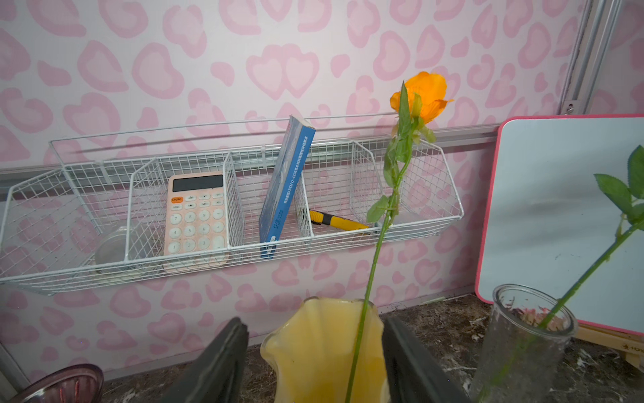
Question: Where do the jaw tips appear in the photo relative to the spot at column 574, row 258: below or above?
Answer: In the photo, the jaw tips are below the spot at column 574, row 258.

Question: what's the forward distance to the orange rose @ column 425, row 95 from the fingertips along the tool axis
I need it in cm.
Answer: 23.9 cm along the approach axis.

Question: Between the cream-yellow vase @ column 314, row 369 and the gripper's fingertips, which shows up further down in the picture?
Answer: The cream-yellow vase @ column 314, row 369 is further down in the picture.

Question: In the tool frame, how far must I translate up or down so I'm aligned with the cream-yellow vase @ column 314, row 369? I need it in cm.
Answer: Shift 19.1 cm down.

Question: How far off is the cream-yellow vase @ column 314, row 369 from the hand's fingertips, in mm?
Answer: I'd put it at 210 mm.

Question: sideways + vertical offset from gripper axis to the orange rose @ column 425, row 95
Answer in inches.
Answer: Shift 5.4 in to the right and 2.8 in up.

